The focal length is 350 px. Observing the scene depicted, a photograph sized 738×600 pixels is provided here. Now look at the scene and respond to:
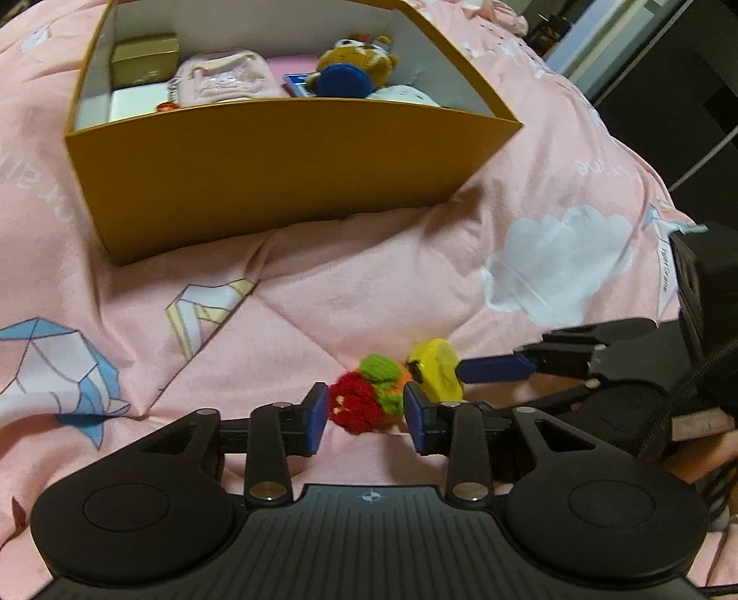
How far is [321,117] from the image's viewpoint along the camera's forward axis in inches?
5.77

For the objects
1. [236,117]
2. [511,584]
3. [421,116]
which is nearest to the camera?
[511,584]

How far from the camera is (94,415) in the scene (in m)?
0.122

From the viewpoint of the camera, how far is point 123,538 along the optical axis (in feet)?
0.121

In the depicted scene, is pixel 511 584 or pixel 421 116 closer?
pixel 511 584

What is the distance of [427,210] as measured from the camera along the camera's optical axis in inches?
11.53

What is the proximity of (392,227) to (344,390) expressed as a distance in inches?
5.39

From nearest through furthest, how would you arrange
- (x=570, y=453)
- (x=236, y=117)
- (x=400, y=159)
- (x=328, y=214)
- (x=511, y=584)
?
(x=511, y=584) < (x=570, y=453) < (x=236, y=117) < (x=400, y=159) < (x=328, y=214)

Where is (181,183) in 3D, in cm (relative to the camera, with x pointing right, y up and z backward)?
(-9.2, 6.1, -14.3)

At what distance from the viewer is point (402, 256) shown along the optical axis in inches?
9.76

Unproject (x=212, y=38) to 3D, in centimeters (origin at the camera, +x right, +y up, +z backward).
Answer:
(-14.7, 25.1, -22.1)

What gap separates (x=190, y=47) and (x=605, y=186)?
0.413 metres

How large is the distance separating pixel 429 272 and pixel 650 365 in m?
0.172

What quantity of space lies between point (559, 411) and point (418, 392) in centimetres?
6.5

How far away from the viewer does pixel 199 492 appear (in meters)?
0.053

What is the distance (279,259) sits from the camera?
0.711 ft

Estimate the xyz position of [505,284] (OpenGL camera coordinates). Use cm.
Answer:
(11.4, 2.0, -27.5)

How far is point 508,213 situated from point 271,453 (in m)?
0.268

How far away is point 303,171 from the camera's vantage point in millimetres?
181

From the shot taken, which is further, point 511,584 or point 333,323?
point 333,323

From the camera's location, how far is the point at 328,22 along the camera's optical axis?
0.260 meters

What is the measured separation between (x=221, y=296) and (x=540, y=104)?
399mm

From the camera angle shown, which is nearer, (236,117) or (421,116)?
(236,117)
